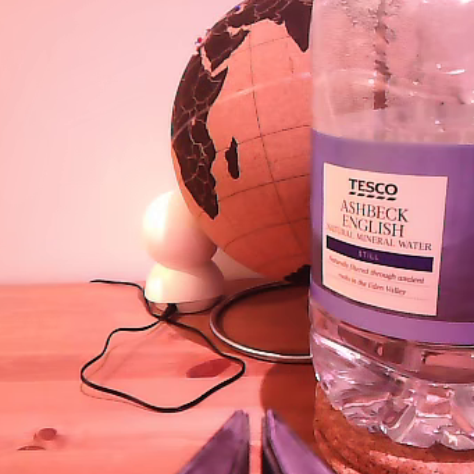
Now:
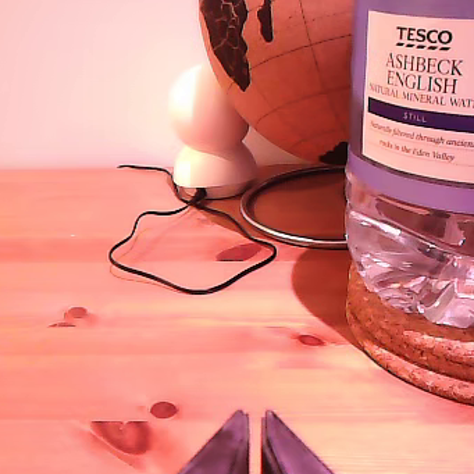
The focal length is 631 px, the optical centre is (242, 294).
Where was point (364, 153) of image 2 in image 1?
[325, 283]
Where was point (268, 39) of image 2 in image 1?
[235, 176]
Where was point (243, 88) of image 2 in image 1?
[213, 216]
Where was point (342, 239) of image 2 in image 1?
[307, 354]
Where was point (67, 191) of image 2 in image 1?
[40, 307]
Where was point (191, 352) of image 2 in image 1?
out of view
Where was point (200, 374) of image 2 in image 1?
out of view
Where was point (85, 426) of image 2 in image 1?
out of view
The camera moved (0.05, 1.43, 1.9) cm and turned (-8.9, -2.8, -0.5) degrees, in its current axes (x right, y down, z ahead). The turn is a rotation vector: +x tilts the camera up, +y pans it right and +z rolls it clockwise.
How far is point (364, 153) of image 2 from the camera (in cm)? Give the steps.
Match in image 1: (325, 283)
Lens distortion: small
Without the rotation = (325, 283) rotated by (8.9, 2.8, 0.5) degrees = (359, 184)
Shift in y = 184 - 153 = 31 px
Pixels from centre = 184 - 294 = -110 px
Depth = (focal length * move down - pixels from centre * move ahead) / shift = (631 * 1.43 - (-110) * 1.9) / 31 = (902.33 - (-209)) / 31 = 1111.33 / 31 = 35.8 cm
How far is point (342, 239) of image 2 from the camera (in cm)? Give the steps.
Match in image 1: (307, 354)
Lens distortion: small
Without the rotation = (307, 354) rotated by (8.9, 2.8, 0.5) degrees = (338, 257)
Shift in y = 257 - 239 = 18 px
Pixels from centre = 257 - 294 = -37 px
Depth = (focal length * move down - pixels from centre * move ahead) / shift = (631 * 1.43 - (-37) * 1.9) / 18 = (902.33 - (-70.3)) / 18 = 972.63 / 18 = 54.0 cm
